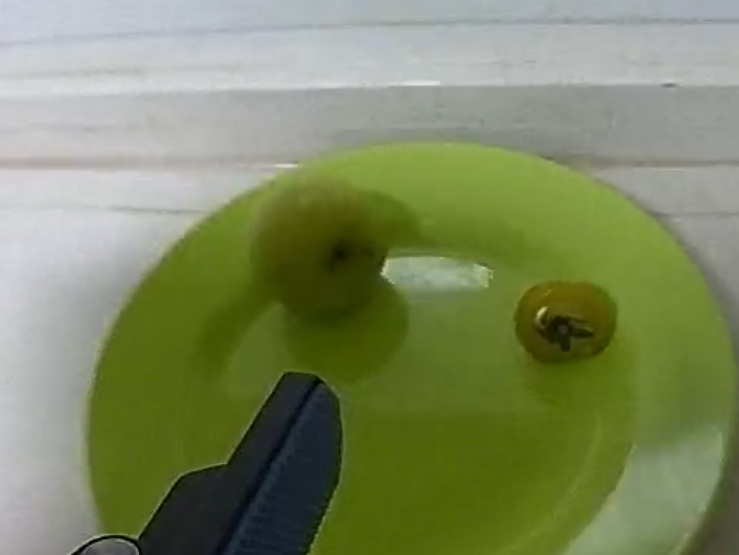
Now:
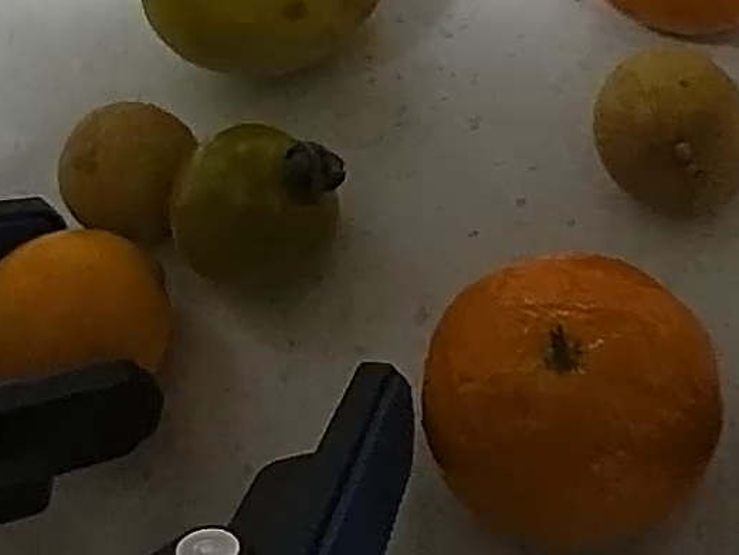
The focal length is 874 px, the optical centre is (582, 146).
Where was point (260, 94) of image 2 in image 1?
out of view
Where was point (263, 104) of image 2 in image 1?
out of view
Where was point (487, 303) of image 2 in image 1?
out of view
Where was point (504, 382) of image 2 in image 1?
out of view
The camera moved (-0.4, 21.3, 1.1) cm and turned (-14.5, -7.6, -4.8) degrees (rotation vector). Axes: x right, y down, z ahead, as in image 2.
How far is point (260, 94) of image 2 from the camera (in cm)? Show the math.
In image 1: out of view, so can't triangulate
Estimated depth ≈ 17.4 cm
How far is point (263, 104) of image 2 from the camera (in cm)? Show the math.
In image 1: out of view, so can't triangulate
Estimated depth ≈ 17.2 cm
